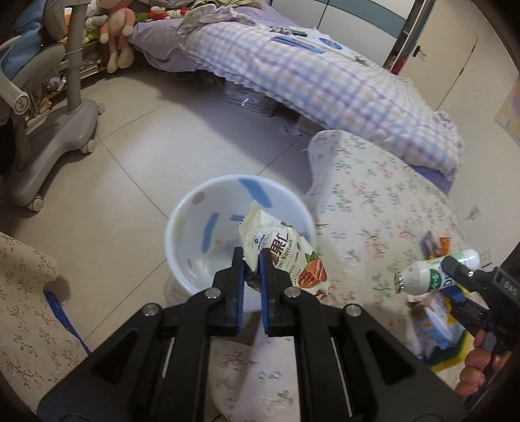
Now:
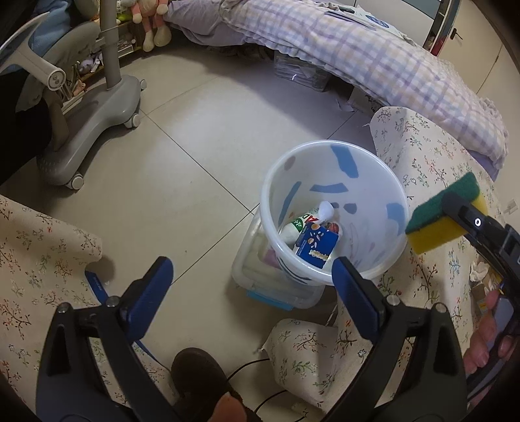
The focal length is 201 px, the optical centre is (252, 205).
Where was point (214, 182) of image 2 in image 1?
[155, 209]
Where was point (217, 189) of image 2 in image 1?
[158, 216]
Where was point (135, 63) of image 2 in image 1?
[98, 84]
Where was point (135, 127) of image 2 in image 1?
[90, 152]
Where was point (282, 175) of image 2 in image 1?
[191, 209]
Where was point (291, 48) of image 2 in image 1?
[236, 76]
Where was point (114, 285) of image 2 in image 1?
[70, 305]
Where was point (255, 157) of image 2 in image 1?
[195, 185]
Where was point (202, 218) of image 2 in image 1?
[144, 244]
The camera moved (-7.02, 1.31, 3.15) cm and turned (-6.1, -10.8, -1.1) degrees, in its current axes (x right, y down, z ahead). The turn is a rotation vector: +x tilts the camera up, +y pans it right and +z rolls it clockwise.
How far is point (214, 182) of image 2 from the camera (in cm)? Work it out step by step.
In image 1: (155, 209)
Lens distortion: too large to triangulate
Depth ~ 55.5 cm
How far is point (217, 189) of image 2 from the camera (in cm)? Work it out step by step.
In image 1: (158, 216)
Lens distortion: too large to triangulate
Depth ~ 54.6 cm
